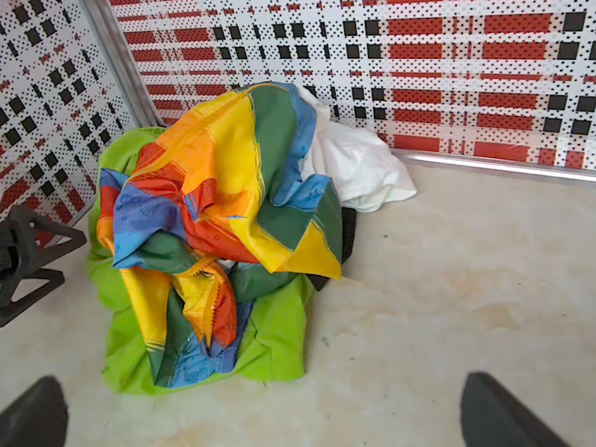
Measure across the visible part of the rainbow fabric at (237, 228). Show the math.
Actual size ≈ 22.9 cm
Opposite edges: (121, 275), (334, 189)
Size in the image = √((334 - 121)² + (275 - 189)²) = 230 px
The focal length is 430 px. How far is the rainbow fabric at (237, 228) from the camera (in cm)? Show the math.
Depth = focal length × actual size / size in the image = 430 × 22.9 / 230 = 42.8 cm
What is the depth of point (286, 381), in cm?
41.4
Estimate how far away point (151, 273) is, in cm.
43.2
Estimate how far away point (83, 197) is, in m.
0.79
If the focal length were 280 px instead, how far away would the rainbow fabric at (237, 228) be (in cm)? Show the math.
Depth = focal length × actual size / size in the image = 280 × 22.9 / 230 = 27.9 cm
